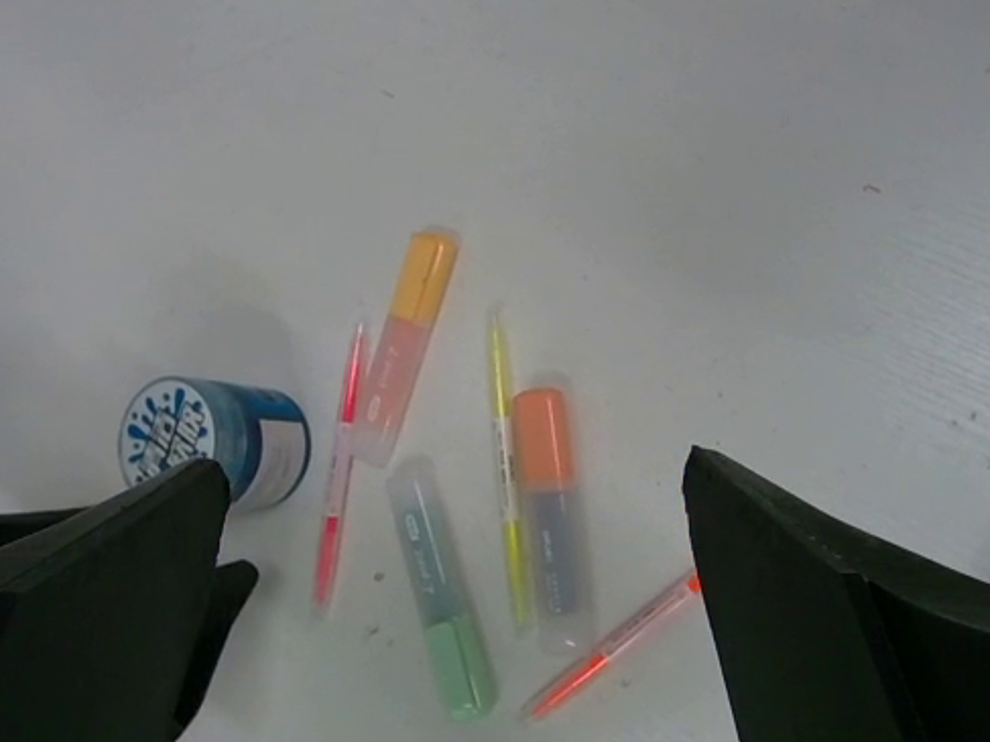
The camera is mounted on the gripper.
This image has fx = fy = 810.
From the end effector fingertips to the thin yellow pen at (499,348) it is 23.8 centimetres.
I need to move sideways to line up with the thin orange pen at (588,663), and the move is 5.2 centimetres to the right.
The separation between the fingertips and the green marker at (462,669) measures 24.3 centimetres.
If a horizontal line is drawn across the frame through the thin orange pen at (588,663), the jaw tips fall above it.
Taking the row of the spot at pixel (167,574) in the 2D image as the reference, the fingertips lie above it.
